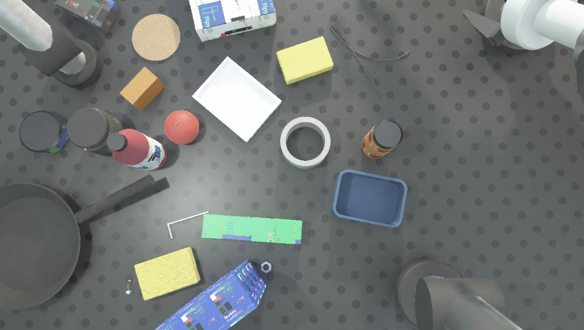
Input: Camera distance of the sponge @ (304, 60)? Answer in a sentence.
Output: That's 0.888 metres.
Input: From the camera, how far is the jar @ (93, 129)? Answer in a sentence.
Output: That's 0.798 metres.
Input: Estimate the distance from the camera to the pan @ (43, 240). Tell me briefly.
Output: Around 0.880 metres.
Input: Which is the more distant of the spot at pixel (60, 82) and the spot at pixel (560, 42)? Answer in a sentence.
Output: It's the spot at pixel (60, 82).
Input: What's the distance to the spot at pixel (54, 64) from the camera position? Answer in a sentence.
Output: It's about 0.803 metres away.
Input: How far away from the viewer does the can @ (43, 133) sit? Tell me briefly.
Output: 0.873 metres.
